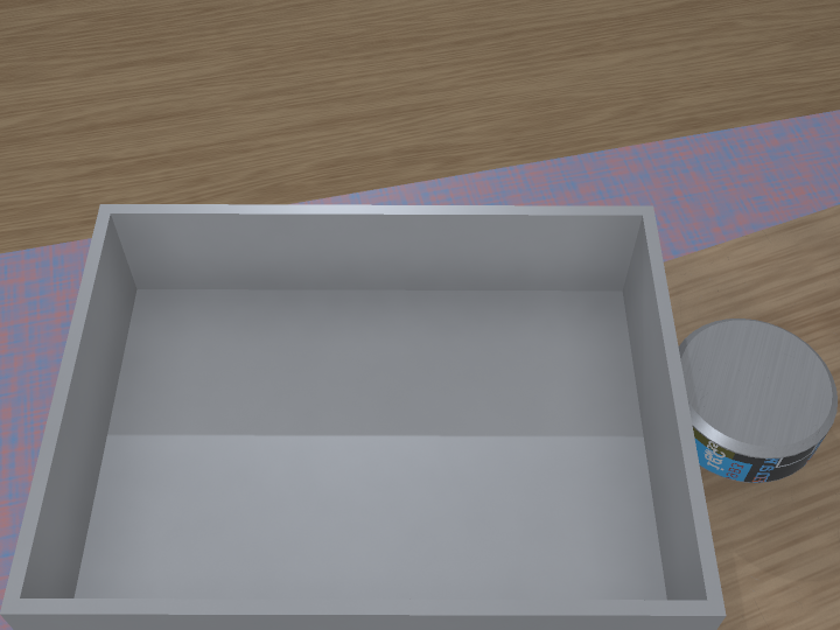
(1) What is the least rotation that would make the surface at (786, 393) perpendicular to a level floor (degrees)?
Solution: 90
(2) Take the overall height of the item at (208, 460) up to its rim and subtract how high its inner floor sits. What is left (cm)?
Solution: 7
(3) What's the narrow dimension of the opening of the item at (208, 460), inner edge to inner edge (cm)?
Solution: 21
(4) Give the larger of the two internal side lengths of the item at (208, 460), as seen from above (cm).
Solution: 28
